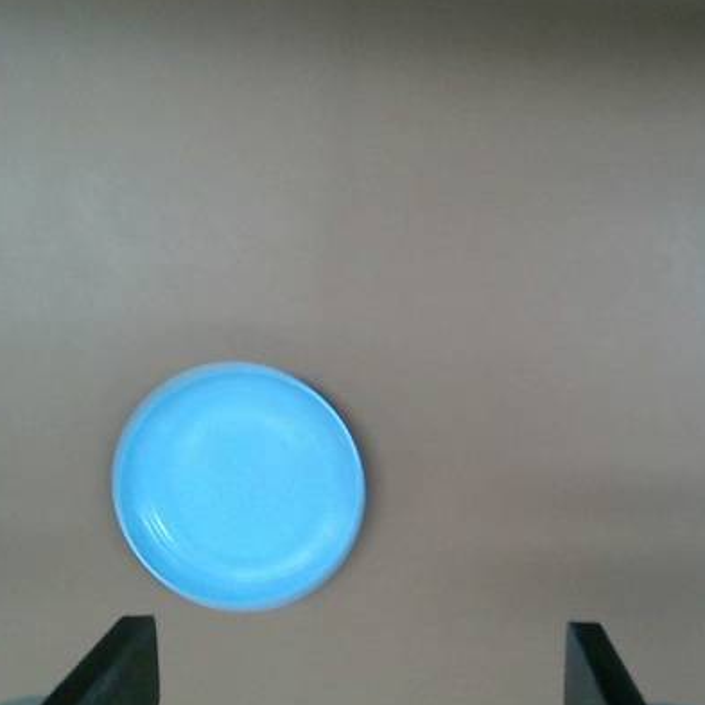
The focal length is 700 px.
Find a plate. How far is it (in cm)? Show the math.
Location: (239, 478)
Opposite edges: (113, 487), (363, 487)
Apparent size = 363 - 113 = 250 px
Real size ≈ 19.9 cm
Distance = focal length · real size / apparent size = 700 · 19.9 / 250 = 55.7 cm
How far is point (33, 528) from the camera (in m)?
0.57
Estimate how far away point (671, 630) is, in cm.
60.6
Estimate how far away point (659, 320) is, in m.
0.58
